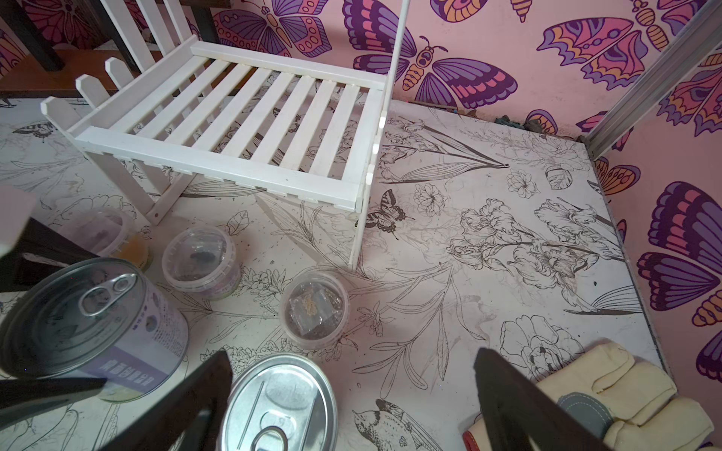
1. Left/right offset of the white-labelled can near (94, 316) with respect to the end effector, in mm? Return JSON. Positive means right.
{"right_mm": -169}
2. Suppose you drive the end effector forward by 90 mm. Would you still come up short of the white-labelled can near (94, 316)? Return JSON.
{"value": false}
